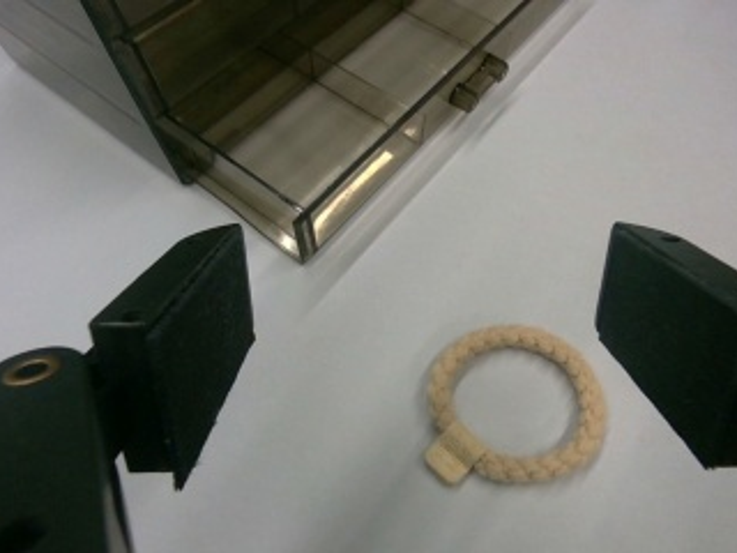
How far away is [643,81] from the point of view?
24.7 cm

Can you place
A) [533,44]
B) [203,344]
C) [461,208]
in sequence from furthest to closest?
[533,44]
[461,208]
[203,344]

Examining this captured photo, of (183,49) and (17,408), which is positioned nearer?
(17,408)

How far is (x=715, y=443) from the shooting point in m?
0.074

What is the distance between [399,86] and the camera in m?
0.247

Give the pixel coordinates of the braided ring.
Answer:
(514,402)

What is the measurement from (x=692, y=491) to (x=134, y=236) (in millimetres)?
228

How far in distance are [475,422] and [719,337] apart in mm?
109

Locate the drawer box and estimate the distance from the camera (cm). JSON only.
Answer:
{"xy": [295, 104], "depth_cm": 24.3}

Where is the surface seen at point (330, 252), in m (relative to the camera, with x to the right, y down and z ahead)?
(-0.015, -0.010, 0.206)

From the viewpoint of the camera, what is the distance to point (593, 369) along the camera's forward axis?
0.178m

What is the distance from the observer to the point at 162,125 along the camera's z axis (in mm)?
194

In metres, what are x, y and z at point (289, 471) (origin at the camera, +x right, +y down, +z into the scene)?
(-0.026, 0.065, 0.167)

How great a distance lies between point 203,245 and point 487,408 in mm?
118

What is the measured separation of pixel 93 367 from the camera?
72 millimetres

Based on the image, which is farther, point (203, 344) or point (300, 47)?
point (300, 47)

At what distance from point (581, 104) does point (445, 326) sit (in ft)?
0.452

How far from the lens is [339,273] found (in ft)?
0.663

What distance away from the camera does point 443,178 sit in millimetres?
222
